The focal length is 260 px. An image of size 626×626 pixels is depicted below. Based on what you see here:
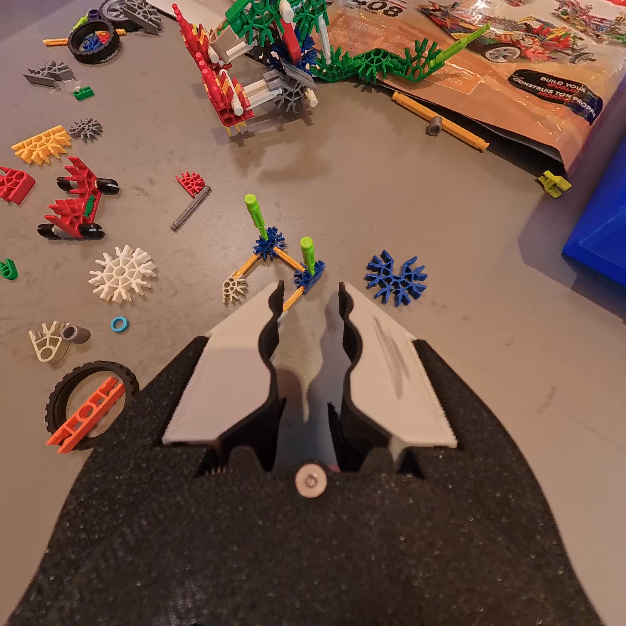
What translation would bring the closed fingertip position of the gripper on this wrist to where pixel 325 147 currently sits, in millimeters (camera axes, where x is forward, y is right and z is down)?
(51, 9, -114)

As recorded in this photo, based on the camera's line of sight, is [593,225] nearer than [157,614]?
No

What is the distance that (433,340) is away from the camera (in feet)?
0.515

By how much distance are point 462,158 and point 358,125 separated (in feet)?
0.278

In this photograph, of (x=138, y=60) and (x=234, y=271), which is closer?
(x=234, y=271)

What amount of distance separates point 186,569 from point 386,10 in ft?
1.217

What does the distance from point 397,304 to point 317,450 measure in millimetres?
94

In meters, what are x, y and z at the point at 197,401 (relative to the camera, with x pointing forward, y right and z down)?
(0.072, -0.031, 0.024)

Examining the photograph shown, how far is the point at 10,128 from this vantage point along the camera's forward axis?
0.208 m

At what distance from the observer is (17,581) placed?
0.397ft

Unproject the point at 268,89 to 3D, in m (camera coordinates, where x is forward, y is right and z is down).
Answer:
(0.185, -0.031, -0.157)

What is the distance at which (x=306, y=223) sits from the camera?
18.3 centimetres

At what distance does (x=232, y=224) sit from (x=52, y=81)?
210 millimetres

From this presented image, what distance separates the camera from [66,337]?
0.148 meters

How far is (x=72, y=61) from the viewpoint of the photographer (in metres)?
0.234

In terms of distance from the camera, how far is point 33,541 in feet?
0.413

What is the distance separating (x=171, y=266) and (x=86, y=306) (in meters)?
0.055

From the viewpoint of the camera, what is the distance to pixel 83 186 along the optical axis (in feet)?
0.578

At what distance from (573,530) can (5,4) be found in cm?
60.7

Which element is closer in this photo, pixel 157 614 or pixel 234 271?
pixel 157 614

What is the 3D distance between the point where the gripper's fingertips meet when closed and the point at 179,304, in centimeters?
8.5

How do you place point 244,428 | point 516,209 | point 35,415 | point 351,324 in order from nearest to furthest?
point 244,428
point 351,324
point 35,415
point 516,209

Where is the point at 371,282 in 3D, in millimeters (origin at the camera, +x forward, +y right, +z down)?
(162, 36, -19)

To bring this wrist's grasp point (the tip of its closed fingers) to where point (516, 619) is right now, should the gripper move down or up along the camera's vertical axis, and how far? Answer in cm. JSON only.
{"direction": "down", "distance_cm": 5.8}

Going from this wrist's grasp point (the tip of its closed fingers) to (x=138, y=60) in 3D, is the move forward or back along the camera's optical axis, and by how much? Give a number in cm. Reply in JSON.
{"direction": "forward", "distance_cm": 8.1}

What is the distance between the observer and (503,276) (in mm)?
170

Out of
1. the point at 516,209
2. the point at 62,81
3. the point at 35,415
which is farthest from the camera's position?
the point at 62,81
